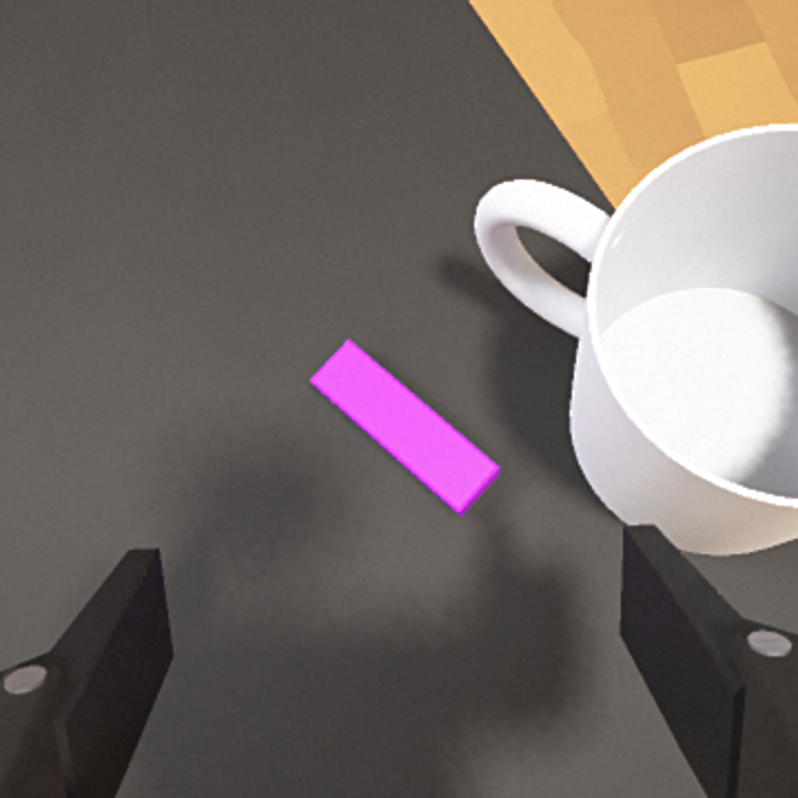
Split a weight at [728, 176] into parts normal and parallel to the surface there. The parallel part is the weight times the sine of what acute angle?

90°

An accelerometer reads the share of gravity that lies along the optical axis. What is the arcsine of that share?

71°

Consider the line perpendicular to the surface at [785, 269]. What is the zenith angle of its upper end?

89°

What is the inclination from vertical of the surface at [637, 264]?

0°

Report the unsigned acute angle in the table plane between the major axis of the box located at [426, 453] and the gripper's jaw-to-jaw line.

46°

